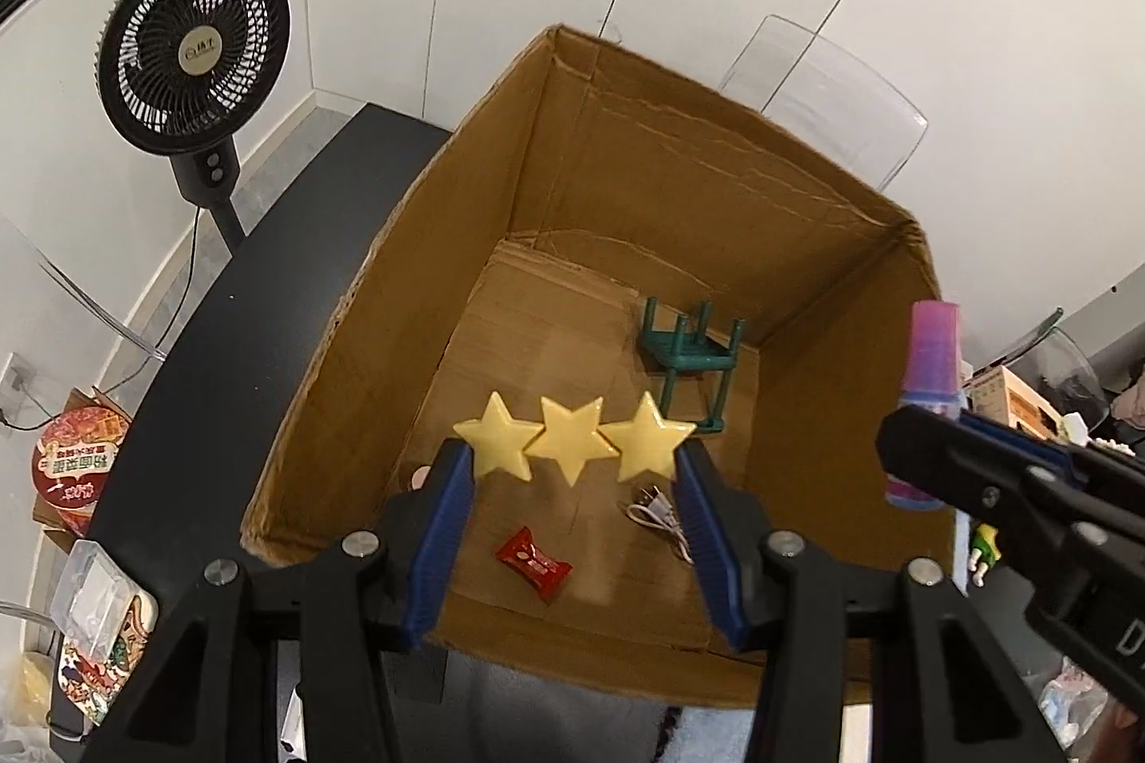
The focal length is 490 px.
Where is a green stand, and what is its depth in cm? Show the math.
Location: (678, 352)
Edges: (646, 355), (732, 373)
Span in the image = √((732 − 646)² + (373 − 355)²) = 88 px
Real span ≈ 6.8 cm
Distance from the camera = focal length × real span ÷ span in the image = 490 × 6.8 ÷ 88 = 37.9 cm
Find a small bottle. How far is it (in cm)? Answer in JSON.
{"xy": [930, 384], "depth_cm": 10.1}
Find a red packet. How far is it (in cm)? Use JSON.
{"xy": [519, 549], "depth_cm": 29.3}
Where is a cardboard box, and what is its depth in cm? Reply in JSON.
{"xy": [603, 182], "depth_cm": 34.3}
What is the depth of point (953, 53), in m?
0.70
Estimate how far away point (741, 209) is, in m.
0.32
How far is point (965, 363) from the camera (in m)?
1.40
